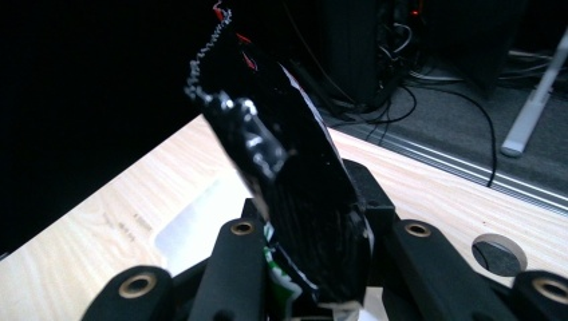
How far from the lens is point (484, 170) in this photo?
1.061m

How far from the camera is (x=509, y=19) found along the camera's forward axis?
1.035 metres

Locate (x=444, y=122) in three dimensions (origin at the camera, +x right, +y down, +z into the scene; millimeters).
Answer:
(699, -165, 1262)

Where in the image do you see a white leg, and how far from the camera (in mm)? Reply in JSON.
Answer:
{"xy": [536, 100], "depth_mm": 1176}

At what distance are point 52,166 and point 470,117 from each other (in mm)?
1438

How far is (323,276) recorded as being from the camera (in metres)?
0.062

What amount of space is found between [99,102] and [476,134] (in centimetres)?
129.8

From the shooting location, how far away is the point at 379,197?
0.082 meters

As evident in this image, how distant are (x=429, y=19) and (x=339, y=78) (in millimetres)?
537

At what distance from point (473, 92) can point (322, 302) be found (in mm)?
1585

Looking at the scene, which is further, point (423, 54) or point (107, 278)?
point (423, 54)

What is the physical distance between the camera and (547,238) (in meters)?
0.309

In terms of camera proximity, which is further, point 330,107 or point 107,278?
point 330,107

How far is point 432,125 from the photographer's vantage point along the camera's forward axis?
1.267 m

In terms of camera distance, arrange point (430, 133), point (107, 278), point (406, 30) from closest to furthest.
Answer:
point (107, 278) < point (430, 133) < point (406, 30)

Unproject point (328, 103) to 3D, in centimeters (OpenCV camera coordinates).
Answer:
(22.6, -28.3, 145.5)

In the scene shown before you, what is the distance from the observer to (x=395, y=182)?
39.7 cm

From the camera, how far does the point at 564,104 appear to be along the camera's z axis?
1.175 metres
